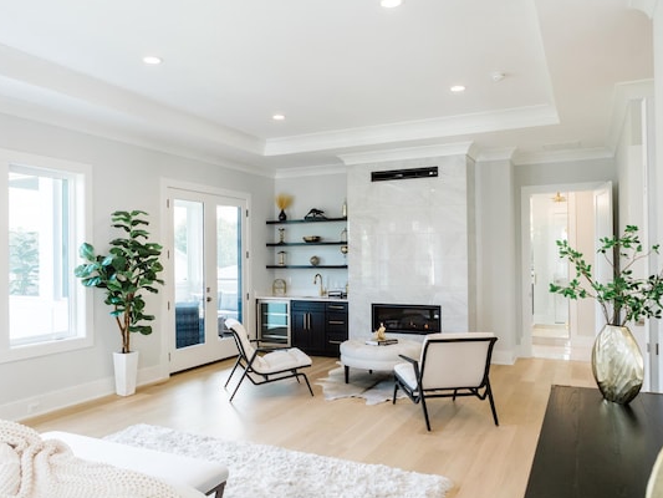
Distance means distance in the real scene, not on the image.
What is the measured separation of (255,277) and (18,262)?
3.58 m

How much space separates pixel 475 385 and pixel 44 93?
416 centimetres

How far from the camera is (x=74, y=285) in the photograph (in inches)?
192

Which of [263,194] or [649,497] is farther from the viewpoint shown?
[263,194]

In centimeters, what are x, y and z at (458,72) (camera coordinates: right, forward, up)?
(103, 432, 144)

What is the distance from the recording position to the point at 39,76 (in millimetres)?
3840

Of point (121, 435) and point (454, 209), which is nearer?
point (121, 435)

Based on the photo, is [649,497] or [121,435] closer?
[649,497]

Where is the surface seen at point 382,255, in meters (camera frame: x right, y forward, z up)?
(0.65, 6.76, -0.09)

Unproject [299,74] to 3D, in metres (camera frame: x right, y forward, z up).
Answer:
(-0.27, 4.26, 1.43)

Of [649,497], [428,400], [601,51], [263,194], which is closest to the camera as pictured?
[649,497]

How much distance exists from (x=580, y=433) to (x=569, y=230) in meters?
8.24

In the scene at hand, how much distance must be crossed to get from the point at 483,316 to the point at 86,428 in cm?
487

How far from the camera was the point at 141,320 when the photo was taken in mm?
5452

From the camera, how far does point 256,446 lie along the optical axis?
12.1ft

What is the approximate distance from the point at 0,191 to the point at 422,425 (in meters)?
3.95

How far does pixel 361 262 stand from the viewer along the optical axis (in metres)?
6.89

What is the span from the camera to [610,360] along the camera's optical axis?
2.19 meters

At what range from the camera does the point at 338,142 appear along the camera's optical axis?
6352 mm

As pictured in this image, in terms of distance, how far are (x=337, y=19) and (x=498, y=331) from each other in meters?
4.78

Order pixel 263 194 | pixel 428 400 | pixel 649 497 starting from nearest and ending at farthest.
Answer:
pixel 649 497
pixel 428 400
pixel 263 194

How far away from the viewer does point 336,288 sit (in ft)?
25.1

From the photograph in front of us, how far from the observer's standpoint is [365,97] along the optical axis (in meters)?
4.95
